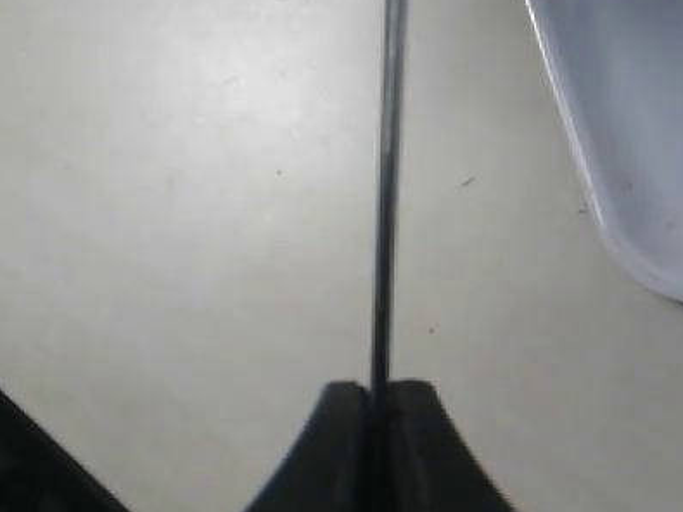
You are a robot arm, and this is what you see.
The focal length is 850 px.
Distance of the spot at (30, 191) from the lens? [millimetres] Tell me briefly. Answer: The depth is 389 millimeters.
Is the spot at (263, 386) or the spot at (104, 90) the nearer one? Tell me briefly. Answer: Looks like the spot at (263, 386).
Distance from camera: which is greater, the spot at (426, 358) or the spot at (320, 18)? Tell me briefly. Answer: I'd go with the spot at (320, 18).
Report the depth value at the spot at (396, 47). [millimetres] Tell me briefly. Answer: Its depth is about 297 millimeters.
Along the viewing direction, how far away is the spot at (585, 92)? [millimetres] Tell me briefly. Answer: About 254 millimeters.
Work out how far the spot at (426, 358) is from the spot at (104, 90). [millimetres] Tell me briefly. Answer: My estimate is 196 millimeters.
